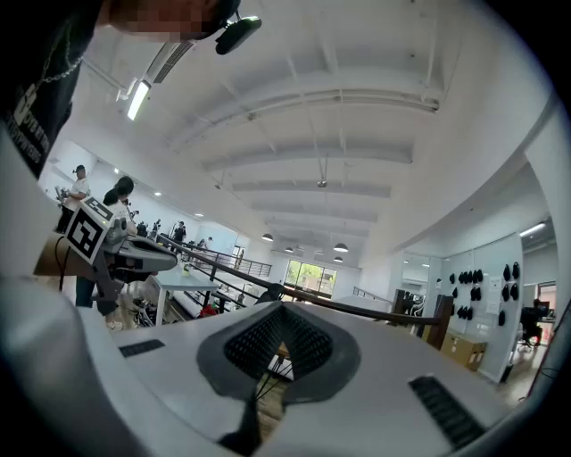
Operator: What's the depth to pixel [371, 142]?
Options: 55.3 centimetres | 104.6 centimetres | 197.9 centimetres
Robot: 197.9 centimetres
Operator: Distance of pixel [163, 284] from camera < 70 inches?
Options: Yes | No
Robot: Yes
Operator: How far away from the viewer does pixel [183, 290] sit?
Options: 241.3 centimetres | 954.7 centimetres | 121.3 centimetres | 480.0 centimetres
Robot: 121.3 centimetres
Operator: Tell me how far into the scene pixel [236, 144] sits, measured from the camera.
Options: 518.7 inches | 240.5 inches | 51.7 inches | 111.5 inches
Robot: 111.5 inches
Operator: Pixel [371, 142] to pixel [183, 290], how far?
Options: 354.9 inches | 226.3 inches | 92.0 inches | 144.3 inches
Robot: 144.3 inches
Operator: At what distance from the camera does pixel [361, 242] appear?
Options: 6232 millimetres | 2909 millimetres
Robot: 6232 millimetres
